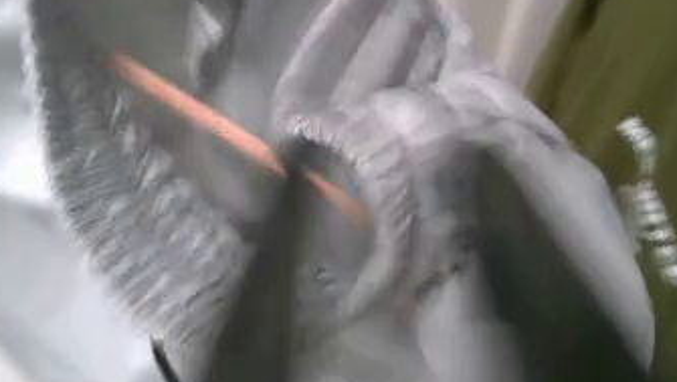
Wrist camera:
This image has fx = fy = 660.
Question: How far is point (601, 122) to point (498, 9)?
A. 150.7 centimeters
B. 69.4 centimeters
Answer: B.

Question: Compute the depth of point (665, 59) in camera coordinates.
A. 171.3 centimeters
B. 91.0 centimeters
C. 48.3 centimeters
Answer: C.

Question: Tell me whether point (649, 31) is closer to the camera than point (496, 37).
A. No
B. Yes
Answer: B.

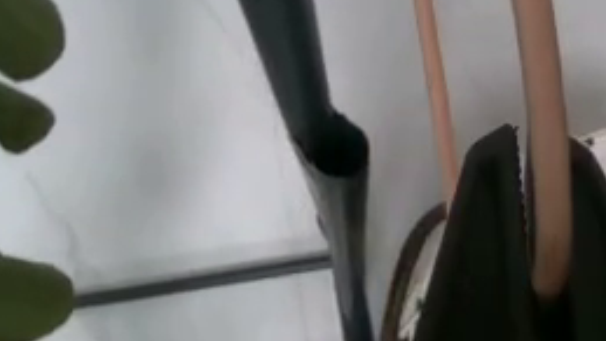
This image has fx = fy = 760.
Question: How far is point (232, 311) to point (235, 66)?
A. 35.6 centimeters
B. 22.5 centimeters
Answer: A.

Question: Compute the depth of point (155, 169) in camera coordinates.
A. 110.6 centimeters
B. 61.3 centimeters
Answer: A.

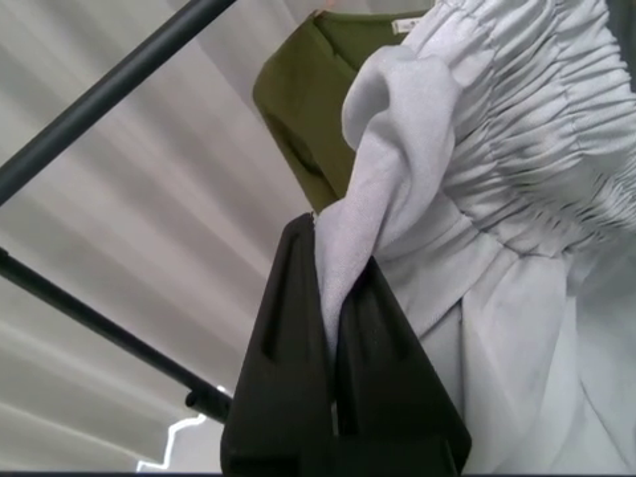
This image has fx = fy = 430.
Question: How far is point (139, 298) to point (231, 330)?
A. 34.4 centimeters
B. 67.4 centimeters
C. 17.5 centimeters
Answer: A.

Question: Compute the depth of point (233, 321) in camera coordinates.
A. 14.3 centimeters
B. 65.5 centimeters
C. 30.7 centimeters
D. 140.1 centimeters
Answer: D.

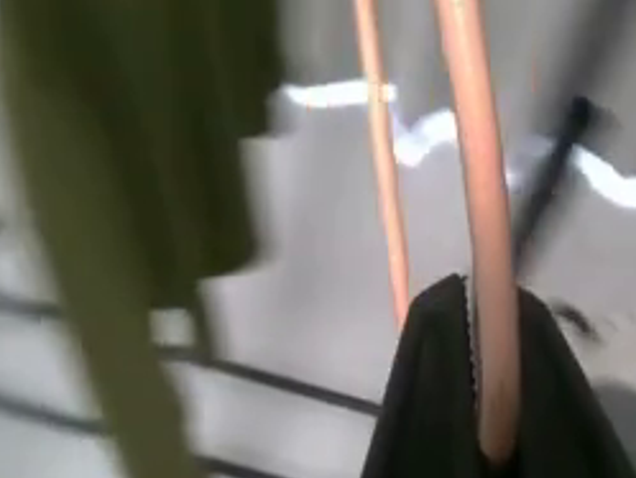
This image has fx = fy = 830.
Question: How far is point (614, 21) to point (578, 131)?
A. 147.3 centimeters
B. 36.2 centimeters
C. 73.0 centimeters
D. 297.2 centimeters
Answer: C.

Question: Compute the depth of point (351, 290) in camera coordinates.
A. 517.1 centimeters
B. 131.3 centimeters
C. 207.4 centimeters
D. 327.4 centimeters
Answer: B.

